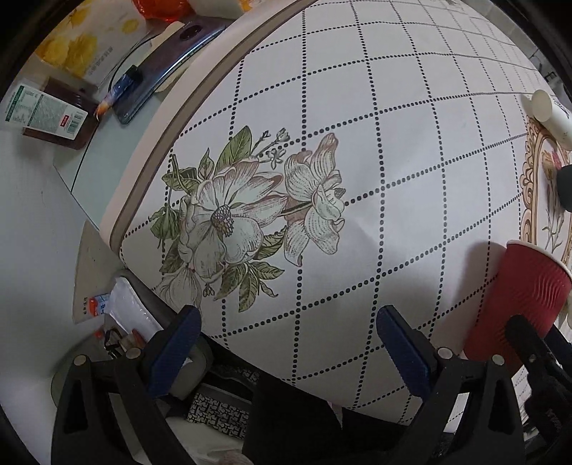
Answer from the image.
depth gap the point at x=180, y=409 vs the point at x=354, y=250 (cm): 34.9
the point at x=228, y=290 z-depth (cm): 16.2
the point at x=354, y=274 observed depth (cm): 15.2
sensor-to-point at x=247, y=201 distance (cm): 15.8
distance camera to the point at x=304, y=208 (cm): 15.3
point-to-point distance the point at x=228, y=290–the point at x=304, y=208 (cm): 8.4
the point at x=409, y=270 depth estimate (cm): 14.7
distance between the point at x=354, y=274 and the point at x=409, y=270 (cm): 4.5
